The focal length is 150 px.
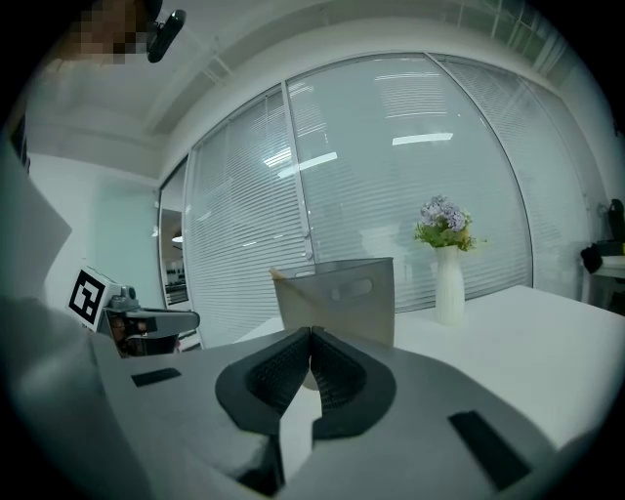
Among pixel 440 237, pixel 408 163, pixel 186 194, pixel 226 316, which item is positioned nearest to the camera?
pixel 440 237

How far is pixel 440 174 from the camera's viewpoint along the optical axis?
0.45 meters

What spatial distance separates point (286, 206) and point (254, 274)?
392mm

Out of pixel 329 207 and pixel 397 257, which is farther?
pixel 329 207

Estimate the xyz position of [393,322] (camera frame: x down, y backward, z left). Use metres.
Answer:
(0.148, -0.271, -0.172)

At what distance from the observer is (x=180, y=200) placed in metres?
1.52

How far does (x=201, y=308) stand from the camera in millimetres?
936

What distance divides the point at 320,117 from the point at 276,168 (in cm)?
37.1

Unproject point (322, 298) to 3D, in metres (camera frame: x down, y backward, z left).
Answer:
(0.072, -0.224, -0.017)

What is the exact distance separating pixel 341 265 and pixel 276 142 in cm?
77.7

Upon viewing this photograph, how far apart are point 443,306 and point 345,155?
68.6 centimetres

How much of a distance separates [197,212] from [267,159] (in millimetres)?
714

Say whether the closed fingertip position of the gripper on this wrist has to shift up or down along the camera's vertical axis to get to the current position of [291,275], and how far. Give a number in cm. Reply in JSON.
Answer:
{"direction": "down", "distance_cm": 3.7}

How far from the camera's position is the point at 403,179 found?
0.50m

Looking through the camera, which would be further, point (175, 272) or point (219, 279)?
point (175, 272)

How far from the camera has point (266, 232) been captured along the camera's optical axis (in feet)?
2.39

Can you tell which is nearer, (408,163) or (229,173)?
(408,163)

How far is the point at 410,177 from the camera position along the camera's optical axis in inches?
19.45

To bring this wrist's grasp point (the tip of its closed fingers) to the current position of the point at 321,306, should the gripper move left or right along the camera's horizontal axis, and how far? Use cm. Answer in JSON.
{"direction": "right", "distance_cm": 2.3}

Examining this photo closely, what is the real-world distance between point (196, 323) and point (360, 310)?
27.0cm

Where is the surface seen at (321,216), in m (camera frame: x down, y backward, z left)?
(-0.157, -0.622, -0.042)

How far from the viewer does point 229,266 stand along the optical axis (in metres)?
0.82

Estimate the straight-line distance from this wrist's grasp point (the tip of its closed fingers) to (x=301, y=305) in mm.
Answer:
117

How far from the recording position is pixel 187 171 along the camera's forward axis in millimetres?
1045

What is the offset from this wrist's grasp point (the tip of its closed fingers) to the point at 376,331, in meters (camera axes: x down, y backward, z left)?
(0.101, -0.147, -0.133)

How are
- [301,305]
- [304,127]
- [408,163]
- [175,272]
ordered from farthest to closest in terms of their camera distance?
[175,272]
[304,127]
[408,163]
[301,305]

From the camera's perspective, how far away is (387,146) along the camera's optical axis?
0.52 m
